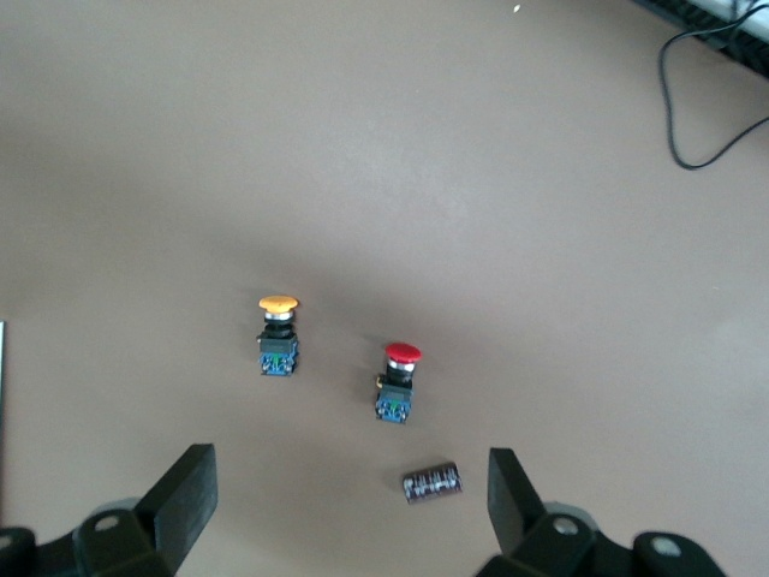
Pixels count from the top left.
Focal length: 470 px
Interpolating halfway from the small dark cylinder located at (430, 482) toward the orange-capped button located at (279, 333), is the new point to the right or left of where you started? left
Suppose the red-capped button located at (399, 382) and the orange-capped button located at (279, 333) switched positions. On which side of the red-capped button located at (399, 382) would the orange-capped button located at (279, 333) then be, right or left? right
